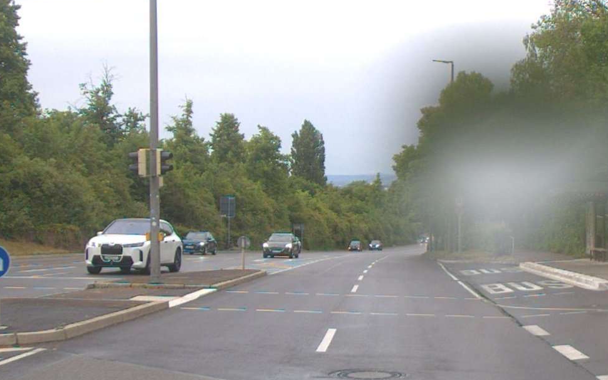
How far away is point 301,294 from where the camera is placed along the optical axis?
23.5m

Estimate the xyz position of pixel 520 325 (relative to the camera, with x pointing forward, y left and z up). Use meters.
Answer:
(16.79, -3.65, -2.17)

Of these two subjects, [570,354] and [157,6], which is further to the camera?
[157,6]

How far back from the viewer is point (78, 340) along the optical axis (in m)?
13.3

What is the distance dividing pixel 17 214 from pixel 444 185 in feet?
74.6

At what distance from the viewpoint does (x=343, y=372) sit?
1083cm

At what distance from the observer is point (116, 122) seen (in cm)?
7163

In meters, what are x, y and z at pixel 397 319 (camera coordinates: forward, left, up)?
(17.75, -1.65, -2.18)

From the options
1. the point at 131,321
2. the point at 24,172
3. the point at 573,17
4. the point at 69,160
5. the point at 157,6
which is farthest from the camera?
the point at 69,160

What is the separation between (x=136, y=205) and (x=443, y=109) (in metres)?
19.6

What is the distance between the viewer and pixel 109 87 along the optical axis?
7144 cm

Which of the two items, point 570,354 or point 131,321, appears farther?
point 131,321

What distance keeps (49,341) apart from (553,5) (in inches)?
1278

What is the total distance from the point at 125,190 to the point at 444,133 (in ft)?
64.1

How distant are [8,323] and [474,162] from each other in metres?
45.3

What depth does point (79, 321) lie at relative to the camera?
1456 centimetres

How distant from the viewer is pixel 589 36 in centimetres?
3557

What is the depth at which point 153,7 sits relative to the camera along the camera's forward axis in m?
24.4

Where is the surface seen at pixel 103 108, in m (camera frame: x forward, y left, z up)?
(69.60, 13.35, 5.18)

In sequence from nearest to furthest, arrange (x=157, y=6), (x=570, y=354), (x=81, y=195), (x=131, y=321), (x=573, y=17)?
1. (x=570, y=354)
2. (x=131, y=321)
3. (x=157, y=6)
4. (x=573, y=17)
5. (x=81, y=195)

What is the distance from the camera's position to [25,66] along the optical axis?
82.3m

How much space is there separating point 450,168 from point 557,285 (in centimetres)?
3152
